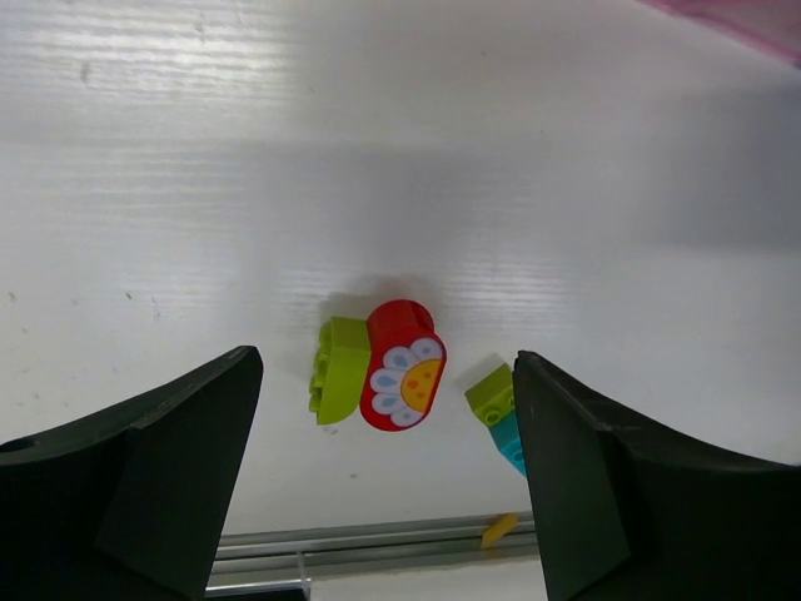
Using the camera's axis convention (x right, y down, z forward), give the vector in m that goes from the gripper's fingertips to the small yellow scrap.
(0.083, 0.145, 0.209)
